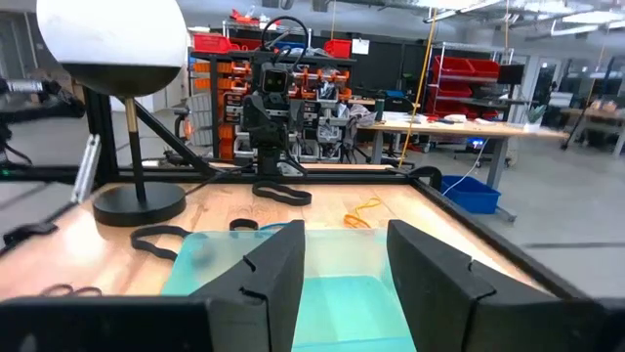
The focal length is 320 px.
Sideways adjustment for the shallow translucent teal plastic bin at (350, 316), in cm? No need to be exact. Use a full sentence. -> The left-right offset of the shallow translucent teal plastic bin with respect to the end effector is 3 cm to the right.
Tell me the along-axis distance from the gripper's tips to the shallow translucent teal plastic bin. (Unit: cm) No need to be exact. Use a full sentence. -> The approach depth from the fingertips to the shallow translucent teal plastic bin is about 18 cm.
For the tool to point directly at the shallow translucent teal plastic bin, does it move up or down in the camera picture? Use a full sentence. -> To face the shallow translucent teal plastic bin head-on, the arm should shift in its camera frame down.
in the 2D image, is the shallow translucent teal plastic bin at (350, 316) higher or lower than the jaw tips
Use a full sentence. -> In the 2D image, the shallow translucent teal plastic bin at (350, 316) appears lower than the jaw tips.
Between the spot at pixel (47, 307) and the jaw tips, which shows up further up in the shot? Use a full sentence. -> In the shot, the jaw tips appear further up.
